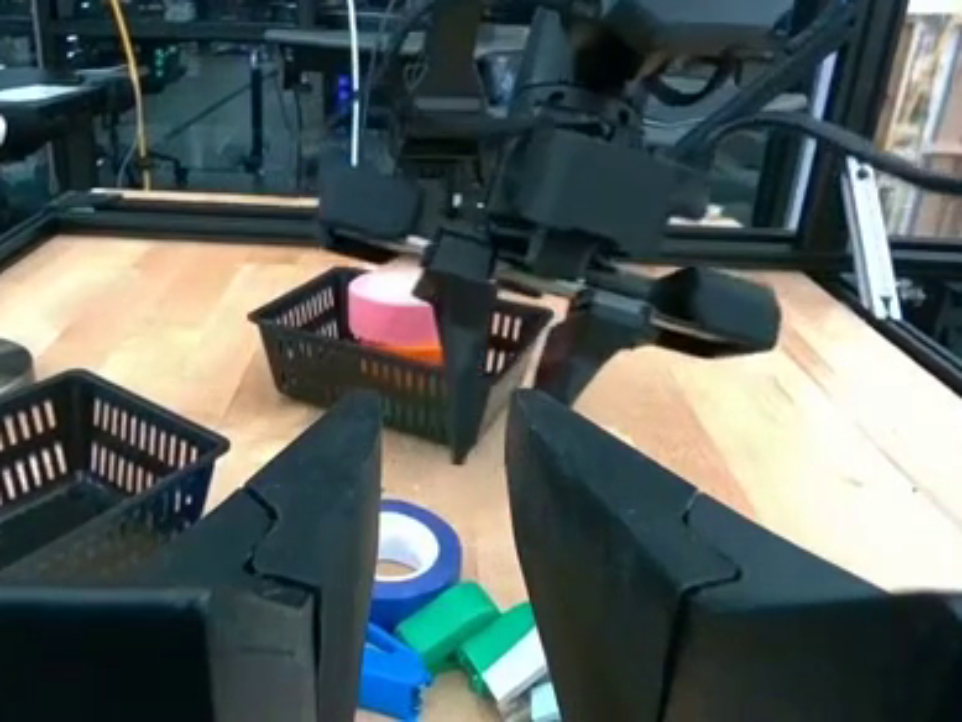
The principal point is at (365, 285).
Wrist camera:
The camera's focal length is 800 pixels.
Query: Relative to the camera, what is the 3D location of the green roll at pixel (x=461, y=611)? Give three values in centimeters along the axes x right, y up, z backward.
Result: (3.6, -12.3, -30.2)
